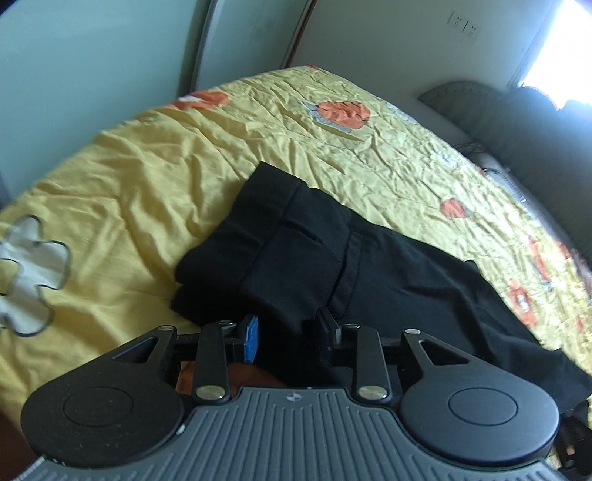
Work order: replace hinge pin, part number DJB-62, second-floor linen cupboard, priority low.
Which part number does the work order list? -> DJB-62
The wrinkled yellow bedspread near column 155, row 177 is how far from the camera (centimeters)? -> Around 20.8 centimetres.
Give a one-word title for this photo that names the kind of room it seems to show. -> Bedroom
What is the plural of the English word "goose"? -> Geese
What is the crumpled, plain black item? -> A piece of black fabric, probably clothing
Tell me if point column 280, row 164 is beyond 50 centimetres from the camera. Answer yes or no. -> No.
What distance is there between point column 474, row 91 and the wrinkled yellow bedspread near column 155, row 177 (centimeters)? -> Around 156.1 centimetres.
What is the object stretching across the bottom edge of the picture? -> It is a black mechanical gripper with two jaws.
